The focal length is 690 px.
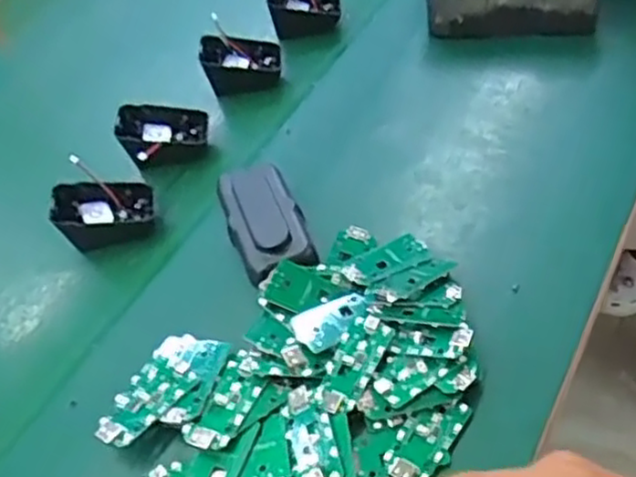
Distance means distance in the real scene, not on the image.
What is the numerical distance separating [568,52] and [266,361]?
415 millimetres

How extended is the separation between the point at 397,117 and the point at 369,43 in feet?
0.384

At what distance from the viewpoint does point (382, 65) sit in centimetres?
66.2

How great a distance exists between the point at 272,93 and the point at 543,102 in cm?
24.5

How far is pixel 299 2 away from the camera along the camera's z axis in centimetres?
70.7

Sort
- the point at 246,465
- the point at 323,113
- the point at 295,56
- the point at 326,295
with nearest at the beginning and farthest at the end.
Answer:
1. the point at 246,465
2. the point at 326,295
3. the point at 323,113
4. the point at 295,56

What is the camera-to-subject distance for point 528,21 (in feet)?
2.071

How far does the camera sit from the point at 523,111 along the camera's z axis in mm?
578

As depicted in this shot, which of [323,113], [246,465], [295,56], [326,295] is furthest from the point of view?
[295,56]

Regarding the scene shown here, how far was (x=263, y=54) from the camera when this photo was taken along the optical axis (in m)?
0.666

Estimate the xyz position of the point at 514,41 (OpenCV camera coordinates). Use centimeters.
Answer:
(18.5, -18.4, 64.1)

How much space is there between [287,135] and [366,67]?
11.8 centimetres

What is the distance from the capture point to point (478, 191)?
533mm

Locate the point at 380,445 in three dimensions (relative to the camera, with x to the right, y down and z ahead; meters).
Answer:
(0.038, 0.125, 0.407)

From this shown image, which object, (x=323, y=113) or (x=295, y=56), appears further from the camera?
(x=295, y=56)

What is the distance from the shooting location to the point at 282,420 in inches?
16.86

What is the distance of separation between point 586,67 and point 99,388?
0.490m

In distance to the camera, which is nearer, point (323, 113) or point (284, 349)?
point (284, 349)

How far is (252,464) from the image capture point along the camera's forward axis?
0.418m

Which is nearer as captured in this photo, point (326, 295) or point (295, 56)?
point (326, 295)

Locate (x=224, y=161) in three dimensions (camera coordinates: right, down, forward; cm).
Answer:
(-7.4, -6.3, 61.8)

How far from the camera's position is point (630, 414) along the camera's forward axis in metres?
1.116

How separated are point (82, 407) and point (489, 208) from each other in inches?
12.34
